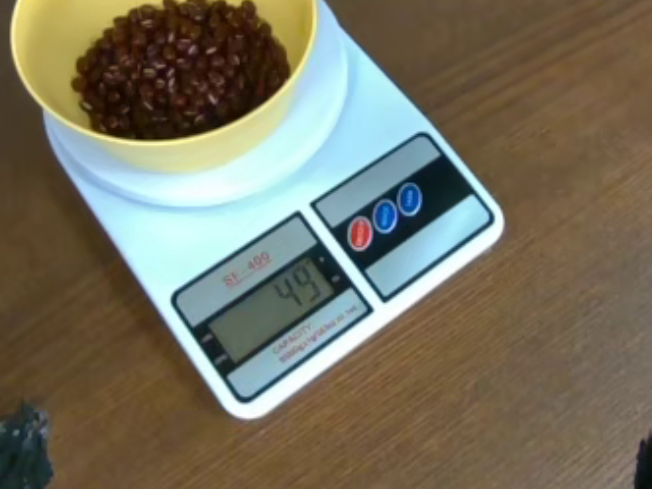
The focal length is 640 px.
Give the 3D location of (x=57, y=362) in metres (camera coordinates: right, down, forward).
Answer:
(-0.117, 0.051, 0.284)

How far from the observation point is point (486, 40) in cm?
35.5

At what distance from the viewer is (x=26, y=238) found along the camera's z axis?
30.7 cm

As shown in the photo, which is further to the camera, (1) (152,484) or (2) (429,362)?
(2) (429,362)

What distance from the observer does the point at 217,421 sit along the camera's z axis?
0.905ft

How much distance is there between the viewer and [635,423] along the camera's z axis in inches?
10.89

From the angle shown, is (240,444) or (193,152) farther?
(240,444)

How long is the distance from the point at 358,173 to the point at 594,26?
181 millimetres

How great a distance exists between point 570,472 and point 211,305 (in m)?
0.169

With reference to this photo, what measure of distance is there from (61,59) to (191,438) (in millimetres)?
170

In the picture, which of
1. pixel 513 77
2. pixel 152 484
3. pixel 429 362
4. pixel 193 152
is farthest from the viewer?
pixel 513 77

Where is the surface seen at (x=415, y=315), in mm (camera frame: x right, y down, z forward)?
(42, 33, 294)

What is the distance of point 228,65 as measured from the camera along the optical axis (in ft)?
0.930

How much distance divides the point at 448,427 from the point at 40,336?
18.5 cm

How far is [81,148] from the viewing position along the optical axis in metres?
0.282

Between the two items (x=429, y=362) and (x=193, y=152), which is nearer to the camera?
(x=193, y=152)

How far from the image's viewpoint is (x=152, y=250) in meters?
0.280

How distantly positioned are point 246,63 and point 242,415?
15.4 cm

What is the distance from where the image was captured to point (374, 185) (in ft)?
0.968

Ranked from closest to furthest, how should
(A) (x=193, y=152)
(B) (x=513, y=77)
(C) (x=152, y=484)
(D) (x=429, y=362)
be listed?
(A) (x=193, y=152)
(C) (x=152, y=484)
(D) (x=429, y=362)
(B) (x=513, y=77)

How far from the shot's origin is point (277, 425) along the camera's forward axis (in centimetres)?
27.5

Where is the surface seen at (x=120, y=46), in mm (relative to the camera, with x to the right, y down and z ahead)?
(-92, -89, 289)
